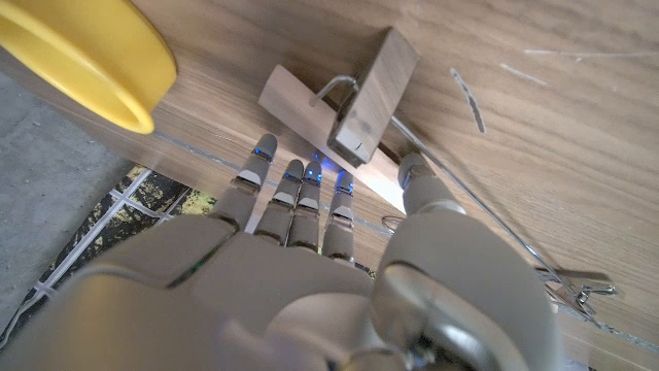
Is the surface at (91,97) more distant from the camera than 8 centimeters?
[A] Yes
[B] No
A
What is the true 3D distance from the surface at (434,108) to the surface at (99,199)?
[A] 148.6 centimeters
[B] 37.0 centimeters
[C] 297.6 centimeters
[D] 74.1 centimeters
D
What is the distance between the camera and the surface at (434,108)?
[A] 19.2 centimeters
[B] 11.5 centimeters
B
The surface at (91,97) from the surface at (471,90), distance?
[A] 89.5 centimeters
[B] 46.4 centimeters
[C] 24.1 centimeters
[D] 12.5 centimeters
C
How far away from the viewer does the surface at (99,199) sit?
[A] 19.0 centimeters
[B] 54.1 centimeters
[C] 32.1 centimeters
B
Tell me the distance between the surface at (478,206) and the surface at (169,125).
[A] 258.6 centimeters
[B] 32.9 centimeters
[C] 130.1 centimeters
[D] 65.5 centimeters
B
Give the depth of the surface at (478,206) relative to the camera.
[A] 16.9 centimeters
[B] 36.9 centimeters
A
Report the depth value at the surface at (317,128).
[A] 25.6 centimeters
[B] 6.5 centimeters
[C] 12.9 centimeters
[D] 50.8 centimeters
C
